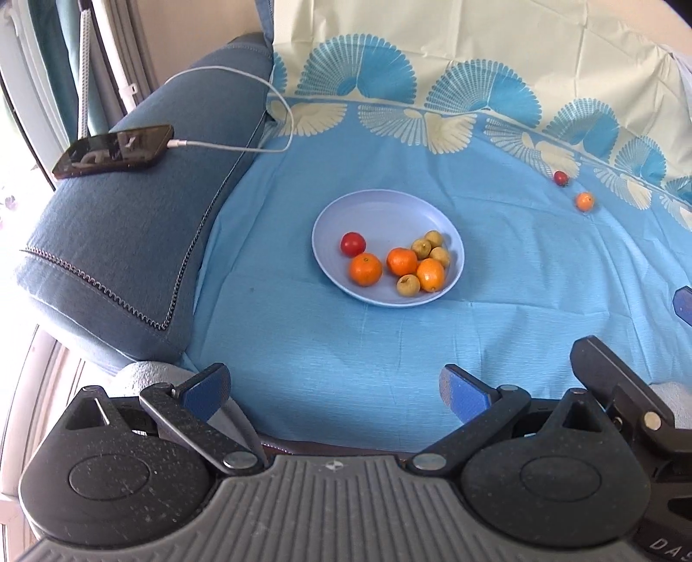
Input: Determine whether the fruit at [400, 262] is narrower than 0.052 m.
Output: yes
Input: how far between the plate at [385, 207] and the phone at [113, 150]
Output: Best guess: 36.0 cm.
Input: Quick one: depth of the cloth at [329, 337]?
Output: I'd estimate 33.8 cm.
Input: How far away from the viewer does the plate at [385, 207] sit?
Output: Depth: 43.8 cm.
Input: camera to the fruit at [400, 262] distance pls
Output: It's 36.2 cm away.
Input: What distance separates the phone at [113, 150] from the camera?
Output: Approximately 27.1 cm.
